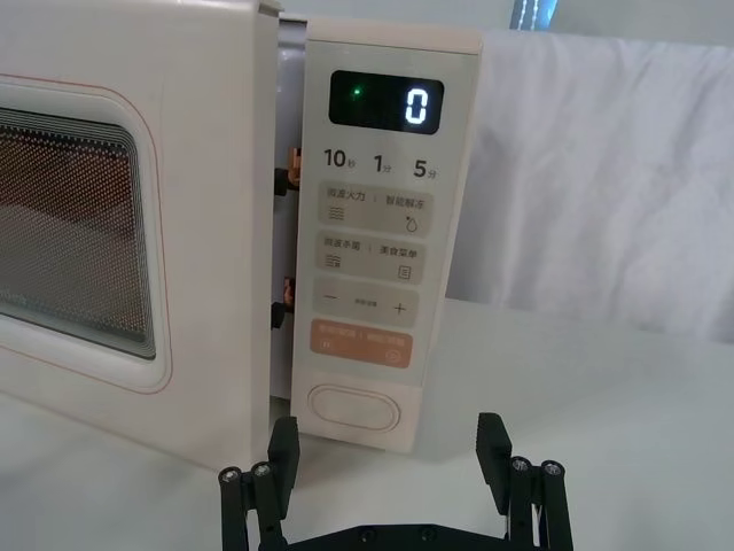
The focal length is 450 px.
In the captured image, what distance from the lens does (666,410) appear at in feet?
1.27

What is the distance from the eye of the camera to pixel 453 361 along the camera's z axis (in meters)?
0.42

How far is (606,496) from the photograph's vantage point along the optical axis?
11.55 inches

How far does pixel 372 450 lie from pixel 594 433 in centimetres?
17.9

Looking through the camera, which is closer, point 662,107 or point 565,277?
point 662,107

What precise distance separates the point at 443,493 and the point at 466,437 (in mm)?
56

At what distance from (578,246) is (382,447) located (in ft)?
1.38

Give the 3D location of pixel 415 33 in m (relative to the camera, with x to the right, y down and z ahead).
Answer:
(0.022, -0.110, 0.203)

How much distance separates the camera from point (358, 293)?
25.1 centimetres

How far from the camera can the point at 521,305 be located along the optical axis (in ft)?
2.05

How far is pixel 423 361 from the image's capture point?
0.854 ft

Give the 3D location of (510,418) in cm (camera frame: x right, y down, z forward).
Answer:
(11.3, 11.0, 35.3)

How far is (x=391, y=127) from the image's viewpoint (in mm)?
216

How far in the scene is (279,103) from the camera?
0.22 meters

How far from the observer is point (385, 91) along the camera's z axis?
0.21 meters

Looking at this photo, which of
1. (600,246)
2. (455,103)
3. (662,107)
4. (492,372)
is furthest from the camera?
(600,246)

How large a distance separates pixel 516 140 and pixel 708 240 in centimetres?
26.5

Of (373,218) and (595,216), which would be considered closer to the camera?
(373,218)

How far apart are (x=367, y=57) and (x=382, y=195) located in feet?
0.21

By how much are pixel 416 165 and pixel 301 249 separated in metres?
0.08

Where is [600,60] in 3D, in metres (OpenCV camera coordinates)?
(0.265, -0.247, 0.507)

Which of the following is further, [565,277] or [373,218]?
[565,277]

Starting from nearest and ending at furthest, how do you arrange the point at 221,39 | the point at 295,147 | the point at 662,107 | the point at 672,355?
the point at 221,39, the point at 295,147, the point at 672,355, the point at 662,107
